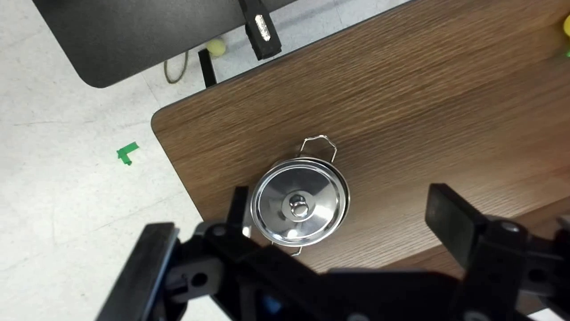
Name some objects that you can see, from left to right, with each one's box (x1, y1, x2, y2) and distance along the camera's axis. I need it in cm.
1. green tape: [117, 142, 139, 166]; 108.3 cm
2. yellow round object: [206, 39, 226, 56]; 98.8 cm
3. silver metal pot: [250, 135, 350, 256]; 35.3 cm

